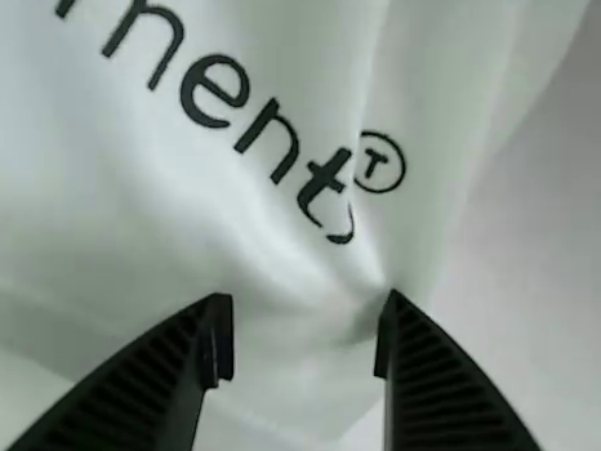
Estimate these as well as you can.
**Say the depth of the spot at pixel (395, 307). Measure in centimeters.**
15 cm

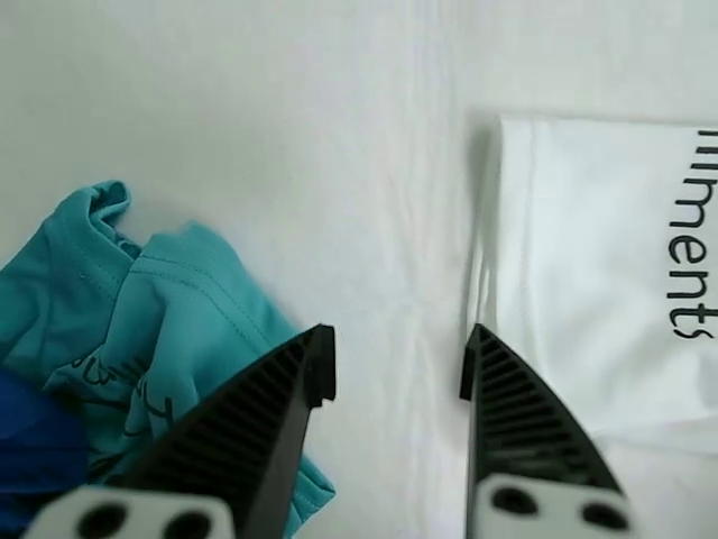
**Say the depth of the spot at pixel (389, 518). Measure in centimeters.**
24 cm

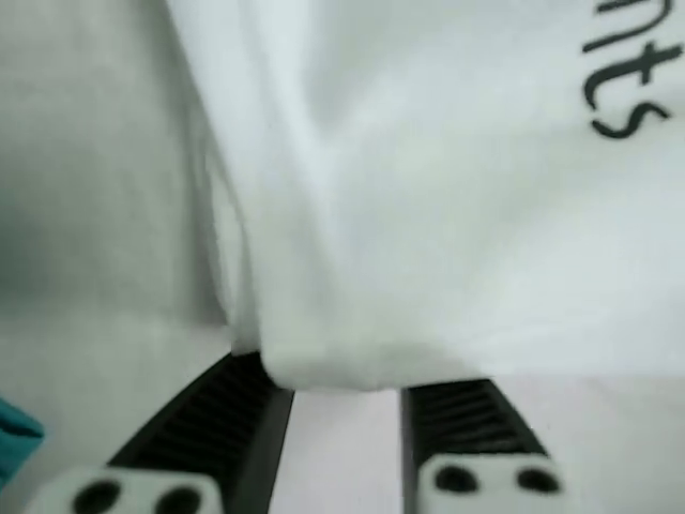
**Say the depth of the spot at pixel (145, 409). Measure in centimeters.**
14 cm

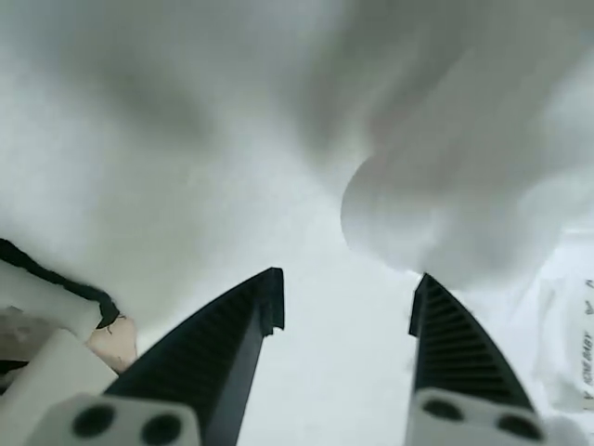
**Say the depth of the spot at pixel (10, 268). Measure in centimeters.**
17 cm

